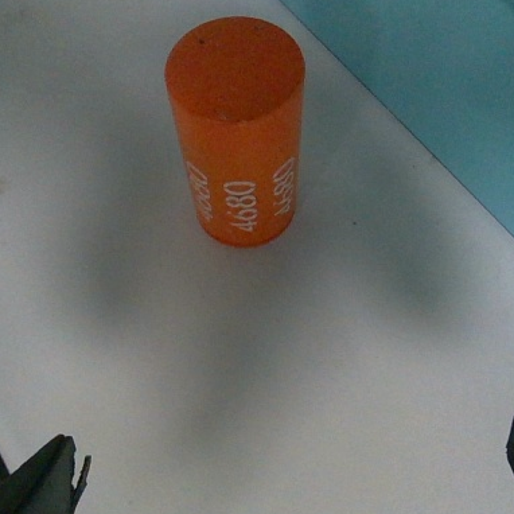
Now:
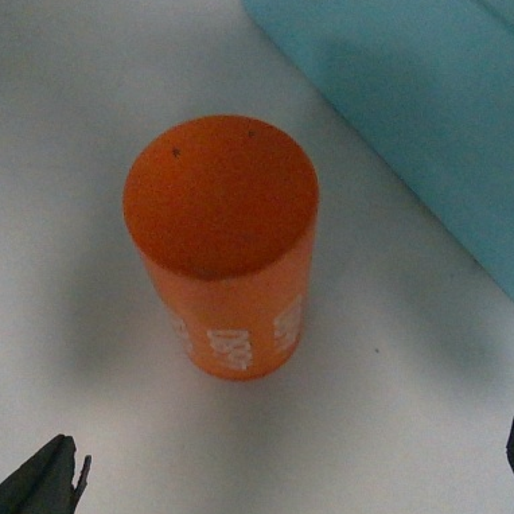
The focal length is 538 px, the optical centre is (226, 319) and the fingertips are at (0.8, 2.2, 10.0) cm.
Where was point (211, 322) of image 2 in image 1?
[227, 172]
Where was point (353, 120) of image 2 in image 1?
[331, 47]
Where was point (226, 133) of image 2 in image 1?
[238, 28]
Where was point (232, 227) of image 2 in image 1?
[242, 86]
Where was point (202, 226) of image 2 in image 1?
[221, 89]
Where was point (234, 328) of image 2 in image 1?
[244, 180]
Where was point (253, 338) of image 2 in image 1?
[258, 192]
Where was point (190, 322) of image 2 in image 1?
[210, 173]
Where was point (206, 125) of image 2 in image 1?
[224, 23]
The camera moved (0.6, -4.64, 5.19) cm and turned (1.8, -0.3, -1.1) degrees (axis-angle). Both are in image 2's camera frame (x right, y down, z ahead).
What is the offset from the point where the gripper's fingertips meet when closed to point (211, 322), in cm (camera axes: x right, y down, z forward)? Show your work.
Same point in image 1: (227, 172)
Lens distortion: small
Without the rotation = (227, 172) rotated by (-1.8, 0.3, 1.1) degrees = (232, 190)
Disparity in y = 190 - 322 = -132 px
Pixels from centre = 190 - 319 = -129 px
Depth = (focal length * move down - pixels from centre * move ahead) / disparity = (538 * (-4.64) - (-129) * 5.19) / (-132) = (-2496.32 - (-669.51)) / (-132) = -1826.81 / (-132) = 13.8 cm
Right of the camera = (x - centre x) * depth / focal length = (211 - 226) * 13.8 / 538 = -0.4 cm
Down from the camera = (y - centre y) * depth / focal length = (322 - 319) * 13.8 / 538 = 0.1 cm
From the fingertips = (right, down, depth) - fingertips = (-0.4, 0.1, 13.8) - (0.8, 2.2, 10.0) = (-1.2, -2.1, 3.8) cm
Between the fingers? no
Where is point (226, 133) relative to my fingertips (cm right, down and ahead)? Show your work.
Same point in image 1: (238, 28)
Lens distortion: small
Without the rotation = (238, 28) rotated by (-1.8, 0.3, 1.1) degrees = (246, 50)
Disparity in y = 50 - 133 = -83 px
Pixels from centre = 50 - 319 = -269 px
Depth = (focal length * move down - pixels from centre * move ahead) / disparity = (538 * (-4.64) - (-269) * 5.19) / (-83) = (-2496.32 - (-1396.11)) / (-83) = -1100.21 / (-83) = 13.3 cm
Right of the camera = (x - centre x) * depth / focal length = (226 - 226) * 13.3 / 538 = 0.0 cm
Down from the camera = (y - centre y) * depth / focal length = (133 - 319) * 13.3 / 538 = -4.6 cm
From the fingertips = (right, down, depth) - fingertips = (0.0, -4.6, 13.3) - (0.8, 2.2, 10.0) = (-0.8, -6.8, 3.3) cm
Between the fingers? no
